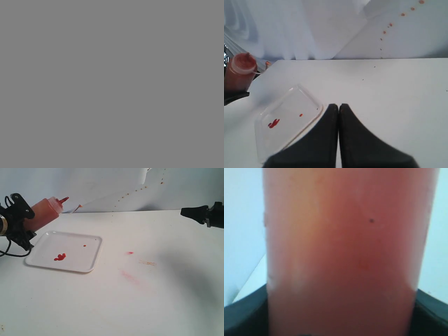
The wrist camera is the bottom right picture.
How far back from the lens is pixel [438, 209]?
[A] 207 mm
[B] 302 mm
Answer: A
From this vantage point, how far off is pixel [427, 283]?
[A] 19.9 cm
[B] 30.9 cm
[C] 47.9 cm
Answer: A
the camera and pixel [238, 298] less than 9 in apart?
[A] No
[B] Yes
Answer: A
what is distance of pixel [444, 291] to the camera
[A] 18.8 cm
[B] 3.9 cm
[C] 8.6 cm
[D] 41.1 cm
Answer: A
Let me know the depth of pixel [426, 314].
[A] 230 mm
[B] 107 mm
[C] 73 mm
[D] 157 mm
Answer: C
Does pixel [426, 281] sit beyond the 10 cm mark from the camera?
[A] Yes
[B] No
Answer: A
